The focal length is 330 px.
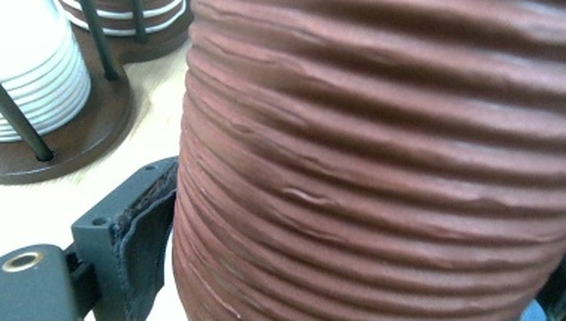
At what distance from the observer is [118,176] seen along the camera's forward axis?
0.631 ft

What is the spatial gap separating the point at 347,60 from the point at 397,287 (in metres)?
0.034

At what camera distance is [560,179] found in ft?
0.145

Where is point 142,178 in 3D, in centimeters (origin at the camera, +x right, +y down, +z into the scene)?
(-3.6, 0.5, 8.4)

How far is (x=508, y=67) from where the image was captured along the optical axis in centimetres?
3.9

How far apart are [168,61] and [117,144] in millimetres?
77

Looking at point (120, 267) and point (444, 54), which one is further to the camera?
point (120, 267)

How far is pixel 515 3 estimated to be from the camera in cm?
3.7

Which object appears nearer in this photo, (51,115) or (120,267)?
(120,267)

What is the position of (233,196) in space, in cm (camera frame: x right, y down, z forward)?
(-0.8, 0.6, 5.3)

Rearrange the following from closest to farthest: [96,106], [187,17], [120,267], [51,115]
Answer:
1. [120,267]
2. [51,115]
3. [96,106]
4. [187,17]

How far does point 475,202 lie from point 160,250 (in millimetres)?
72

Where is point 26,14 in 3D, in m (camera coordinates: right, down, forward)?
(-0.109, -0.062, 0.143)

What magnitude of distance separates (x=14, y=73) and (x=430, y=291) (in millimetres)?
183

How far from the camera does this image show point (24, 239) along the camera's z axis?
0.166 m

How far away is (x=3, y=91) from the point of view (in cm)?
13.4

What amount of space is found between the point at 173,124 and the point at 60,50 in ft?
0.238

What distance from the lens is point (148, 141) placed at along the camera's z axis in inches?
8.20

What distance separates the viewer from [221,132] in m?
0.053

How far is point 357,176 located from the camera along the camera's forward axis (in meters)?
0.045

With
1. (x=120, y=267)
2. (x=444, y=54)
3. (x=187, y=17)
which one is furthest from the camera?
(x=187, y=17)

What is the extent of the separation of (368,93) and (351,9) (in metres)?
0.010
